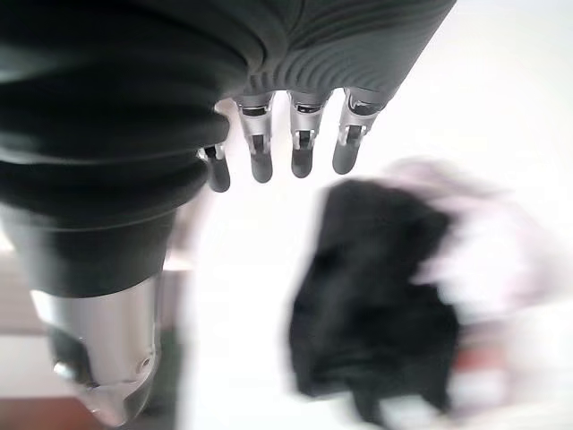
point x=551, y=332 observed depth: 0.252 m
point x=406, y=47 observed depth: 0.081 m
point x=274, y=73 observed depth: 0.087 m
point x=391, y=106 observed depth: 0.438 m
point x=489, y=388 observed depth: 0.284 m
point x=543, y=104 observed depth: 0.274 m
